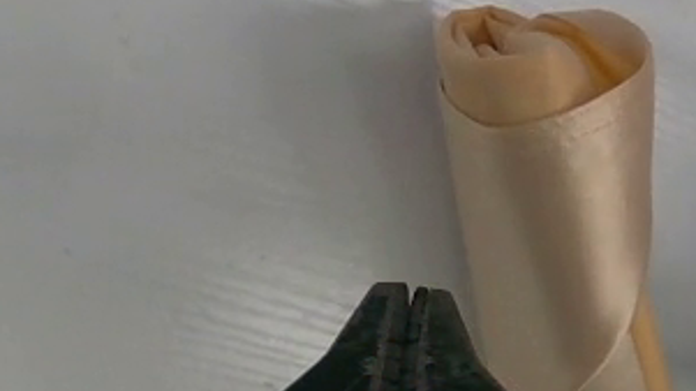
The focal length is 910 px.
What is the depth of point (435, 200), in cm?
29.4
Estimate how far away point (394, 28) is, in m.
0.275
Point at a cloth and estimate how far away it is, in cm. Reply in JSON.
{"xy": [546, 96], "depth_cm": 19.2}
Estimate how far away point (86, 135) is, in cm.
24.7
